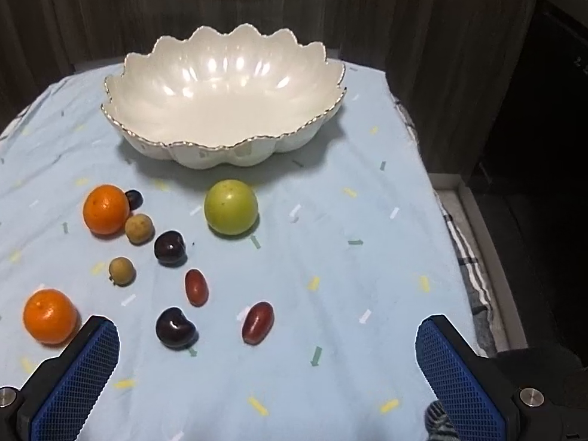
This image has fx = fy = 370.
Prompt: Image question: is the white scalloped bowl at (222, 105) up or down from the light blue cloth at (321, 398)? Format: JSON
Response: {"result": "up"}

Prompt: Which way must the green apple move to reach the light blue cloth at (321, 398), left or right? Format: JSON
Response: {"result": "right"}

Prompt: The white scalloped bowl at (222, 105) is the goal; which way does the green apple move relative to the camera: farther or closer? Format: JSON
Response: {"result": "farther"}

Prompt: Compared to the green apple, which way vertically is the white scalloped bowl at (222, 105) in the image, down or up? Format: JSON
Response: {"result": "up"}

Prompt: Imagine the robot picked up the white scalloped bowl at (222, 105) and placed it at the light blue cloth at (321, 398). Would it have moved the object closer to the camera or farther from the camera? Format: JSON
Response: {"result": "closer"}

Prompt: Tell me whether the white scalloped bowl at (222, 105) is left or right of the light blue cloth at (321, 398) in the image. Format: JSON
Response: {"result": "left"}

